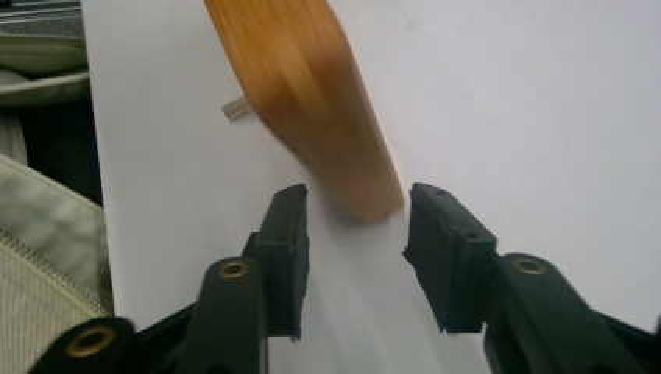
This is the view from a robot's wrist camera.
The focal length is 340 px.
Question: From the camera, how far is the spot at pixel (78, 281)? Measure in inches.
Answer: roughly 7.1 inches

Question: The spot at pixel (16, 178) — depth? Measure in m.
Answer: roughly 0.176 meters

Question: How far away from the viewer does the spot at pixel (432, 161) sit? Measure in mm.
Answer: roughly 192 millimeters

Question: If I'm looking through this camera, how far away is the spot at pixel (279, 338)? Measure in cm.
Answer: roughly 14.3 centimeters

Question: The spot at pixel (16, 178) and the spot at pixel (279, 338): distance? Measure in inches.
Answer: roughly 6.4 inches

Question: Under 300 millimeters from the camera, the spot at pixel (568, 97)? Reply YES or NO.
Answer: YES

